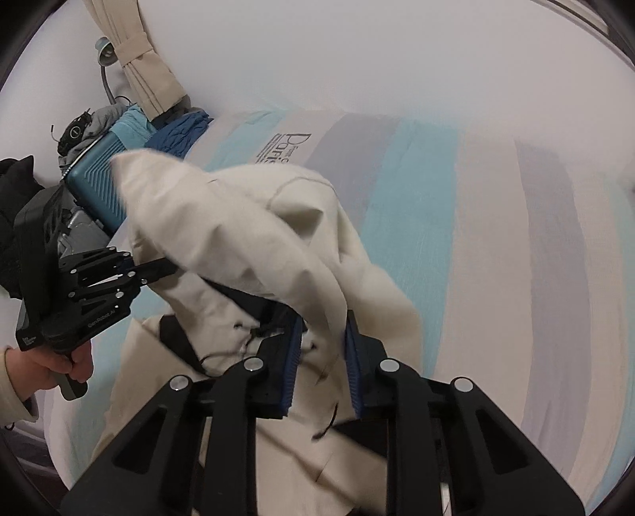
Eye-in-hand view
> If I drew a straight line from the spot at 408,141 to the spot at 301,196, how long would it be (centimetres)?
38.4 centimetres
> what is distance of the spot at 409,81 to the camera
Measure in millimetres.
411 millimetres
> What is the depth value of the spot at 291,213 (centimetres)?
11.3 centimetres
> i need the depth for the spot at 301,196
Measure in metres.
0.113 metres
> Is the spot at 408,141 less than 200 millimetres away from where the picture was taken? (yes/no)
No
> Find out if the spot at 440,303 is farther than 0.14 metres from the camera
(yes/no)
Yes
